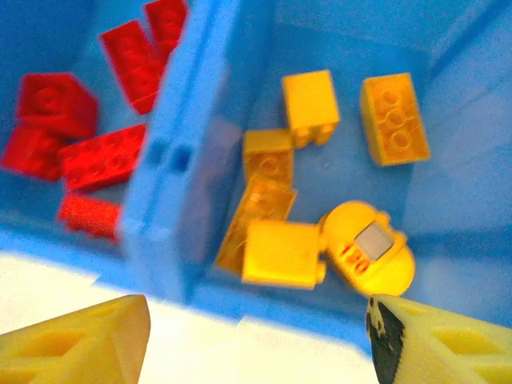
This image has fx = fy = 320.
Prompt: How far does the hand have to reach forward to get level with the yellow brick at x=282, y=250? In inches, please. Format: JSON
Response: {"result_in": 2.9}

Prompt: Which is the shorter reach from the fingertips, the yellow-orange lego at x=267, y=147 or the yellow lego at x=390, y=110? Format: JSON
Response: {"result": "yellow-orange lego"}

Prompt: Sideways adjustment for the yellow brick at x=282, y=250? In inches, please. Format: JSON Positive means right.
Response: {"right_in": 0.6}

